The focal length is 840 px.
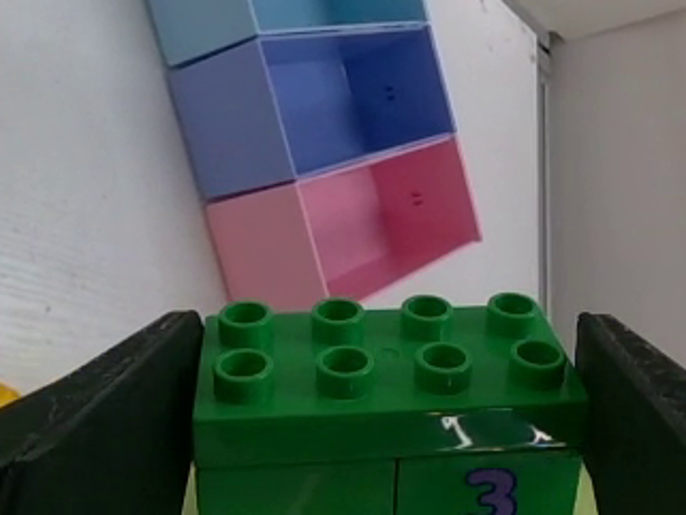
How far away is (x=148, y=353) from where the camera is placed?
12.5cm

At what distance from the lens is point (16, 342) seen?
0.38m

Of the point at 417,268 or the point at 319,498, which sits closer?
the point at 319,498

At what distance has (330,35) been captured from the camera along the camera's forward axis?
1.532 feet

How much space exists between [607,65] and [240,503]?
2.775 feet

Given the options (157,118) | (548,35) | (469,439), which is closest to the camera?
(469,439)

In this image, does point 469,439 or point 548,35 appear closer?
point 469,439

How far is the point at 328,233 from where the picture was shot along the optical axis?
550 millimetres

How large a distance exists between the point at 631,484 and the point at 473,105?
65.3cm

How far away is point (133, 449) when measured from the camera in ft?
0.37

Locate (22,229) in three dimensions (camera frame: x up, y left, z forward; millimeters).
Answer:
(13, 144, 391)

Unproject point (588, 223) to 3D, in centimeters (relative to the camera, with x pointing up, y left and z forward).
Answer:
(3.6, -25.6, 85.0)

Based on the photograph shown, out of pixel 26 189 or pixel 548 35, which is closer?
pixel 26 189

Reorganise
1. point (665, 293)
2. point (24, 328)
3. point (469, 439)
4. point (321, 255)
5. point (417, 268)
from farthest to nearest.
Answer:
point (665, 293) > point (321, 255) > point (417, 268) > point (24, 328) > point (469, 439)

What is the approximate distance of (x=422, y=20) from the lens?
1.772 ft

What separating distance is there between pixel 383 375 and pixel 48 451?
0.06 m

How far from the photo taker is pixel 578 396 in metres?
0.13

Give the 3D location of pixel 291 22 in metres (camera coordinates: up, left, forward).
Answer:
(0.153, 0.033, 0.548)

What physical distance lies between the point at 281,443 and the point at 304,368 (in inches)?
0.58

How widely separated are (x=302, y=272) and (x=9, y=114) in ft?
0.51

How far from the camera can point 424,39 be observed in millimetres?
543

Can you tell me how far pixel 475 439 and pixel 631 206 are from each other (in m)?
0.75

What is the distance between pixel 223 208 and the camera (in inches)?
18.27
